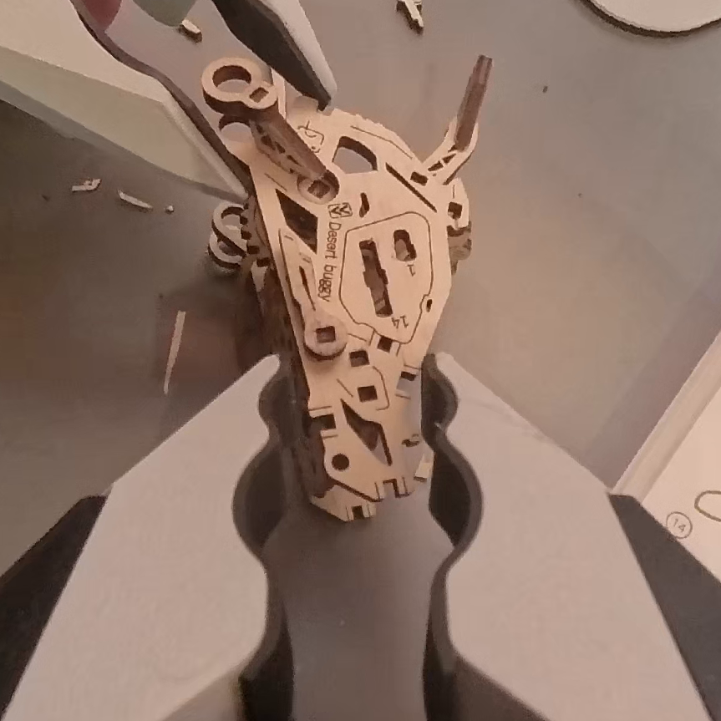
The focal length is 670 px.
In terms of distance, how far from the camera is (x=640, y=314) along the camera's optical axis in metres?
0.211

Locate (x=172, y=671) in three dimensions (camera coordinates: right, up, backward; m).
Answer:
(-0.019, -0.032, -0.066)

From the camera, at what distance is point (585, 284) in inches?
8.46

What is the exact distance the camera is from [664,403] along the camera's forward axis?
0.196m

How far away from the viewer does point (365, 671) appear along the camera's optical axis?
154mm

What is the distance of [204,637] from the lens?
0.070 metres

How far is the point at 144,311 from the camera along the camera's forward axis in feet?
0.659

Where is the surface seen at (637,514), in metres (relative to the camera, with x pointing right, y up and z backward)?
(0.038, -0.022, -0.089)

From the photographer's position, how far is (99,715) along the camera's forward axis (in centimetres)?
6.2

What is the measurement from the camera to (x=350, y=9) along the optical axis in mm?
272

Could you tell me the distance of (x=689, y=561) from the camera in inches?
3.21
